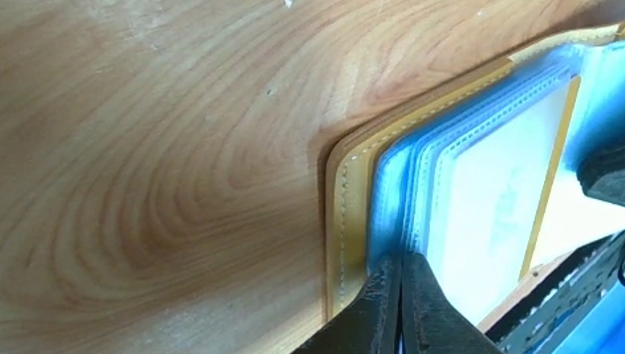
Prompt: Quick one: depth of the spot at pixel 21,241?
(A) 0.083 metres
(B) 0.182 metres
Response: A

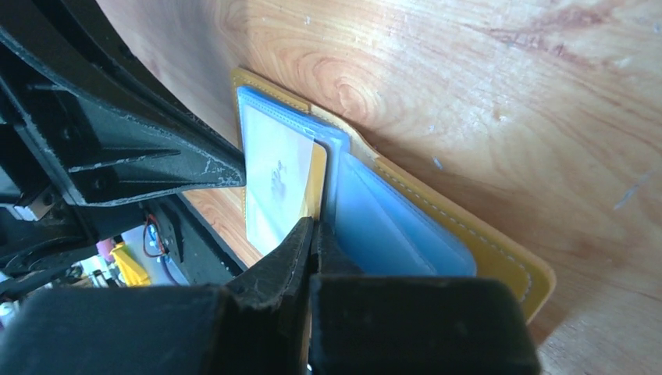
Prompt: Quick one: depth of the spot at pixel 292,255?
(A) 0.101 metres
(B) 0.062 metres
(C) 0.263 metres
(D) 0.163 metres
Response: A

